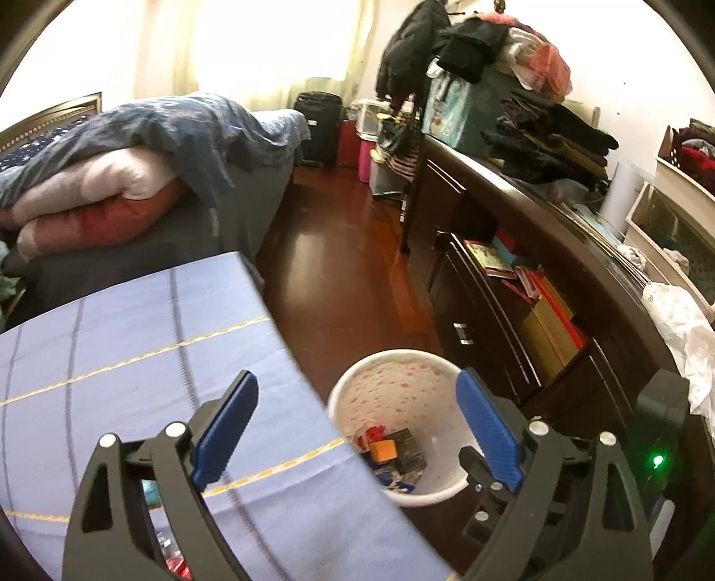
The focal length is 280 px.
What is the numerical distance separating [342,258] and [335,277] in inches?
6.47

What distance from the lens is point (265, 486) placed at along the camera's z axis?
16.4cm

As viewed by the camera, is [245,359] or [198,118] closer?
[245,359]

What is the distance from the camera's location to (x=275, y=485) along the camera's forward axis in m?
0.167

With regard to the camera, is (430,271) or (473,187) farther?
(430,271)

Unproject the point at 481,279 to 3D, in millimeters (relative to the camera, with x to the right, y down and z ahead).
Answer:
(343, -50, 708)

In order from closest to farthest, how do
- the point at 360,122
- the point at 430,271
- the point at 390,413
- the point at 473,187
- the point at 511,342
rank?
the point at 390,413
the point at 511,342
the point at 473,187
the point at 430,271
the point at 360,122

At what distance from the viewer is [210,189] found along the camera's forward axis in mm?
379

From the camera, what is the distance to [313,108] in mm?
2031

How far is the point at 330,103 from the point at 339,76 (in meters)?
0.423

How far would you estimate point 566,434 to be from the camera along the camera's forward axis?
1.150 feet

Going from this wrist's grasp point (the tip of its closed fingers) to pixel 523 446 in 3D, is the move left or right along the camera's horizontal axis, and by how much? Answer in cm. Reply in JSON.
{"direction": "right", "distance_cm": 5.0}

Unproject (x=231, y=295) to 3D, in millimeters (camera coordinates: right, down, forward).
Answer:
(-156, -3, 314)

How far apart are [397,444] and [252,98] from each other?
10.001ft

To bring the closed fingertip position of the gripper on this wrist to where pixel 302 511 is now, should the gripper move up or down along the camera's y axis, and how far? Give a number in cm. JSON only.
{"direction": "down", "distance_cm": 12.4}

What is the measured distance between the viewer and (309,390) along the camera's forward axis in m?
0.239

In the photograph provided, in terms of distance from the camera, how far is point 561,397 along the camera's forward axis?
15.11 inches

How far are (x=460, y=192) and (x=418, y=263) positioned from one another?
1.452 feet

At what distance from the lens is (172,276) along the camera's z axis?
319 millimetres

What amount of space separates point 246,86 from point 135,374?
299.0 cm

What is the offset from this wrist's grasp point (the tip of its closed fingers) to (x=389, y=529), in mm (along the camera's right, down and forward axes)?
(24, 140, 21)

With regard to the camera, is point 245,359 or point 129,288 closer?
point 245,359

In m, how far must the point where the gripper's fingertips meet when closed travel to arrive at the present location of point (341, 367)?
0.773

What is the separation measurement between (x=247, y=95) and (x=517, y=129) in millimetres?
2716

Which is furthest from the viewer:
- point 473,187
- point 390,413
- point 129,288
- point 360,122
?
point 360,122

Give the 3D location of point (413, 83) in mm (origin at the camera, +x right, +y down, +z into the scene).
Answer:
(283, -1102, 1083)

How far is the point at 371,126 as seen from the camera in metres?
1.918
